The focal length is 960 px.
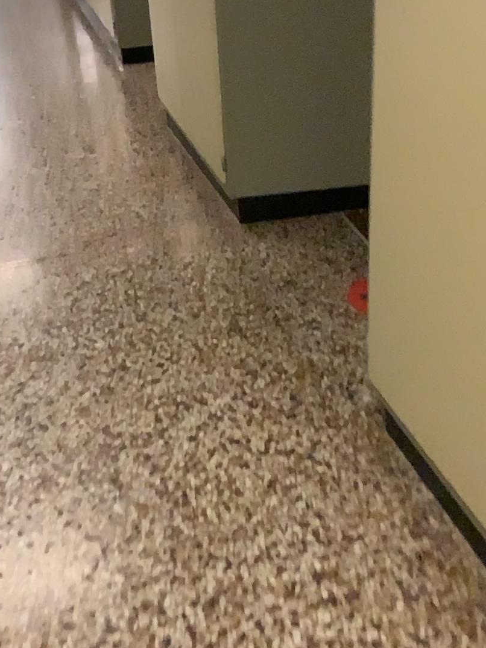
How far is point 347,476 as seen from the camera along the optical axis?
2.12 m

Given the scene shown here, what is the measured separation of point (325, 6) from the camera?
10.1 feet

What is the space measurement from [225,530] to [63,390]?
2.37ft

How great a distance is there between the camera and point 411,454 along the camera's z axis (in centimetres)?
208

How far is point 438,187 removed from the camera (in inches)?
65.4

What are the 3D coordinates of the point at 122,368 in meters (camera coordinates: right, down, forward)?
(-0.33, 0.12, 2.58)

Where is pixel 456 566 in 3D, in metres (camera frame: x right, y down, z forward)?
(0.41, 0.47, 1.85)

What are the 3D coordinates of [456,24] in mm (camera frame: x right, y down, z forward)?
(330, -462, 1495)

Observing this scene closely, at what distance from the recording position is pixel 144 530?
6.59ft

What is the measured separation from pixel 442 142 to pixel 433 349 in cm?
39

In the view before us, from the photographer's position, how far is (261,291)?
9.59ft

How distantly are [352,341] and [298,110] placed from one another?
973mm

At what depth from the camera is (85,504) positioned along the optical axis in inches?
82.6

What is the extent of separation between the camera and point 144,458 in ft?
7.32

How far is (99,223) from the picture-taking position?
11.4ft
